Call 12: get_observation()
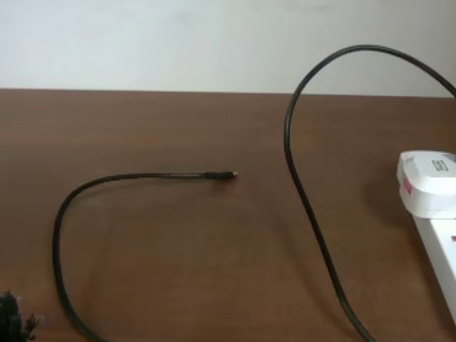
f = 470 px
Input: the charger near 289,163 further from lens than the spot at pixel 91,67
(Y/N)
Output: N
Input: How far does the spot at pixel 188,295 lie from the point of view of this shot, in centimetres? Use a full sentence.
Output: From the lens, the spot at pixel 188,295 is about 32.9 cm away.
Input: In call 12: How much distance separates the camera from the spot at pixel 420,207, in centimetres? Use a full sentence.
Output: As far as I can tell, the spot at pixel 420,207 is 35.7 cm from the camera.
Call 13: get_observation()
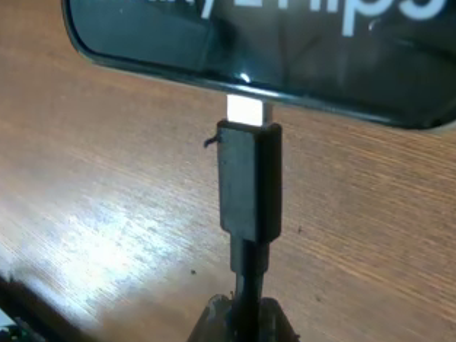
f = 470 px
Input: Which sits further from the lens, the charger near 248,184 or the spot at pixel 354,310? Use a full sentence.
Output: Checking the spot at pixel 354,310 against the charger near 248,184, the farther from the camera turns out to be the spot at pixel 354,310.
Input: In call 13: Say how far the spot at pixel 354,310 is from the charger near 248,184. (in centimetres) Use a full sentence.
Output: As the crow flies, the spot at pixel 354,310 to the charger near 248,184 is 21.1 cm.
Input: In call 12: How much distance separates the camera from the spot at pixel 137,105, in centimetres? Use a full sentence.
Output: The estimated depth of the spot at pixel 137,105 from the camera is 59.5 cm.
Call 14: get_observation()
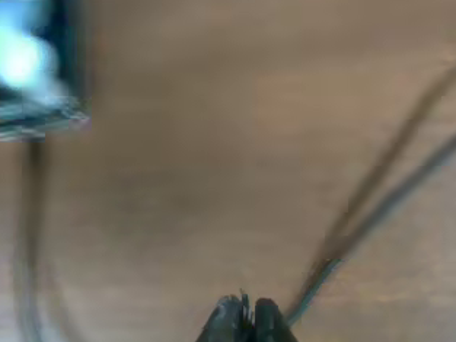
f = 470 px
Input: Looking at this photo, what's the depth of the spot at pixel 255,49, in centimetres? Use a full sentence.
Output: The spot at pixel 255,49 appears at a camera distance of 26.1 cm.
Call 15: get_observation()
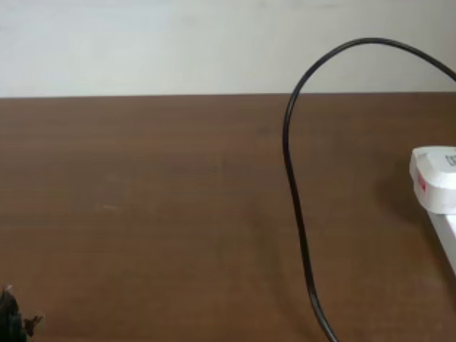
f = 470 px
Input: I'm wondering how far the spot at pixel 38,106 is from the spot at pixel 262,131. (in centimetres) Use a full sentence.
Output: A string stretched from the spot at pixel 262,131 to the spot at pixel 38,106 would measure 29.9 cm.
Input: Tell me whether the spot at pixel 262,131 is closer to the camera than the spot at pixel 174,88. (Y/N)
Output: Y
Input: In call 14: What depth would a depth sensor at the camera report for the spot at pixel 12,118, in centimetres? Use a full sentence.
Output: The z-distance from the camera to the spot at pixel 12,118 is 30.5 cm.
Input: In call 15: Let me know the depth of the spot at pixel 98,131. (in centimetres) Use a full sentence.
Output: The spot at pixel 98,131 has a depth from the camera of 55.5 cm.
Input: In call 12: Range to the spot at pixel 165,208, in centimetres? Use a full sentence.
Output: The spot at pixel 165,208 lies at roughly 41.4 cm from the camera.
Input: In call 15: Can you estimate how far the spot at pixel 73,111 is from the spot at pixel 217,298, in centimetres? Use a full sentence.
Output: The distance separating the spot at pixel 217,298 and the spot at pixel 73,111 is roughly 37.3 cm.
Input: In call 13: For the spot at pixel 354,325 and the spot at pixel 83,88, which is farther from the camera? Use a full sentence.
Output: When the spot at pixel 354,325 and the spot at pixel 83,88 are compared by camera distance, the farther is the spot at pixel 83,88.
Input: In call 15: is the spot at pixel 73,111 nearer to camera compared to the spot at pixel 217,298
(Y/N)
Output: N
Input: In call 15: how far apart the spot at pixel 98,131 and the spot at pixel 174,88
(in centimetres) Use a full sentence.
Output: The straight-line distance between the spot at pixel 98,131 and the spot at pixel 174,88 is 12.7 cm.
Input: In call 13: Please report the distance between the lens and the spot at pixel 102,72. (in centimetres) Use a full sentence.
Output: Measured from the camera, the spot at pixel 102,72 is 42.0 cm away.
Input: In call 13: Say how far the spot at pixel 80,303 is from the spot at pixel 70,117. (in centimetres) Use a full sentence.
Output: The 3D distance between the spot at pixel 80,303 and the spot at pixel 70,117 comes to 16.5 cm.
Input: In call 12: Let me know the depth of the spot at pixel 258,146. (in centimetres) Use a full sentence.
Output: Measured from the camera, the spot at pixel 258,146 is 50.5 cm away.
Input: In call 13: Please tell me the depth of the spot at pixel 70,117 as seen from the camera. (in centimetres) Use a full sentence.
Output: The range from the camera to the spot at pixel 70,117 is 44.0 cm.
